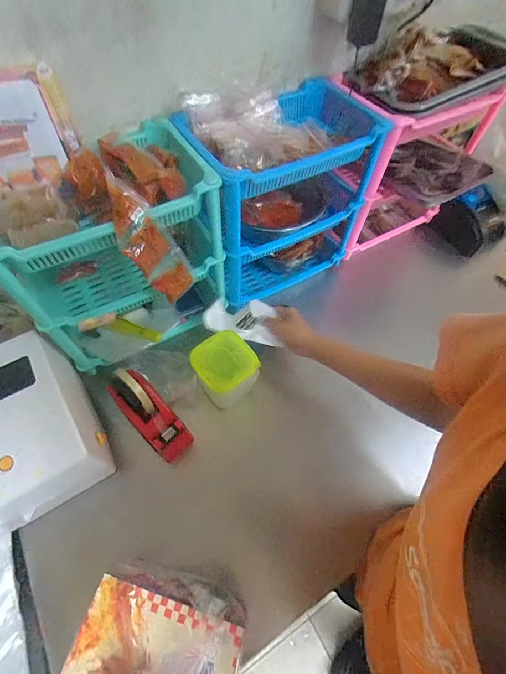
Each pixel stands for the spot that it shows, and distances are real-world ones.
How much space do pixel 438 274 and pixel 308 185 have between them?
59.7 cm

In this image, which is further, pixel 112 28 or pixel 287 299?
pixel 287 299

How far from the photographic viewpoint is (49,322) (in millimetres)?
448

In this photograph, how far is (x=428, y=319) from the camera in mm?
1079

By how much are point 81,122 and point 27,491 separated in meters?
0.490

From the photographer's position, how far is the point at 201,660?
344mm

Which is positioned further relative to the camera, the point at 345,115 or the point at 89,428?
the point at 345,115

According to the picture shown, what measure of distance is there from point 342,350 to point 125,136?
1.543ft

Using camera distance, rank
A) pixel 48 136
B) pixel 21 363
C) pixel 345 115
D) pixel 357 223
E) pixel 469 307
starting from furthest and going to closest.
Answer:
pixel 469 307 > pixel 357 223 > pixel 345 115 > pixel 21 363 > pixel 48 136

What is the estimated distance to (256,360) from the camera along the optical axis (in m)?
0.537

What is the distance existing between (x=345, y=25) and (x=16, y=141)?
0.515 metres

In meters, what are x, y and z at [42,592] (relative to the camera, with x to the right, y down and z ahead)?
(-0.299, 0.364, 0.458)

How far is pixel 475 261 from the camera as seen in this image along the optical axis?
94.2cm

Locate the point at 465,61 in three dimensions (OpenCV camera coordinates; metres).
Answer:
(0.375, -0.486, 0.568)

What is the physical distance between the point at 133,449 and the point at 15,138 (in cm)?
48.6

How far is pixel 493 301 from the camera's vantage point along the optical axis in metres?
1.012

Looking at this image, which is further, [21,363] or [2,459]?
[21,363]

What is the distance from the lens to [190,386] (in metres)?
0.593

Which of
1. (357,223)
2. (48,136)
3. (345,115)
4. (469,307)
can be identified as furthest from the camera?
(469,307)

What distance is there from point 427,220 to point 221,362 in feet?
2.251

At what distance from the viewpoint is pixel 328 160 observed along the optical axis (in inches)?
19.26

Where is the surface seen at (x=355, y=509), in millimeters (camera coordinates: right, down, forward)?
(191, 323, 603)

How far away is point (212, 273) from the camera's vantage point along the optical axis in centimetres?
55.9
